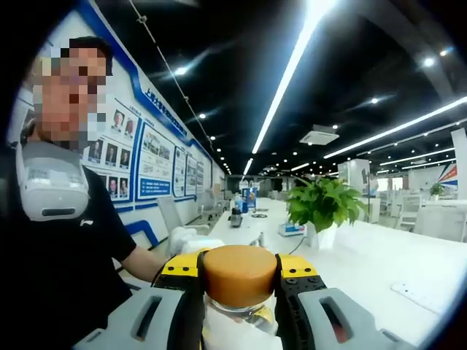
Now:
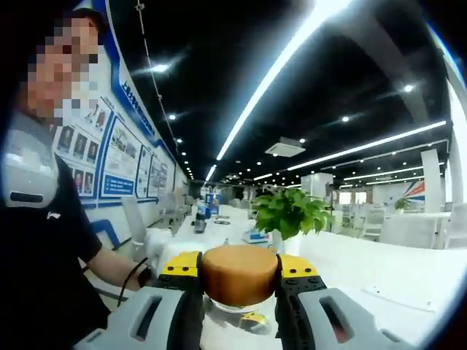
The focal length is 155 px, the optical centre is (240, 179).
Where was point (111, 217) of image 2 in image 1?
[148, 218]
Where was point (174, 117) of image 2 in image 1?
[204, 115]
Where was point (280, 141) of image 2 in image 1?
[313, 129]
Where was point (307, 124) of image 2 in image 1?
[337, 109]
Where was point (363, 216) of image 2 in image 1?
[400, 204]
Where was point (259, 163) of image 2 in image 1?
[295, 153]
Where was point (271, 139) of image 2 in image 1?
[304, 128]
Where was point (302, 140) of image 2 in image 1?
[335, 126]
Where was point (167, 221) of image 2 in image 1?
[206, 217]
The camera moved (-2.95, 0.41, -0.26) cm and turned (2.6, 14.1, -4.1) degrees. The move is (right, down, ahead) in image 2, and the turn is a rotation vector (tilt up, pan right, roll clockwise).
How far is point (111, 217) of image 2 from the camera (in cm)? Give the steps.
Match in image 1: (148, 218)
Lens distortion: too large to triangulate
Depth by eye ~ 149.6 cm
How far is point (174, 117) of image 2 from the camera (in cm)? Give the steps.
Match in image 1: (204, 115)
Lens distortion: too large to triangulate
Depth by eye ~ 319.0 cm
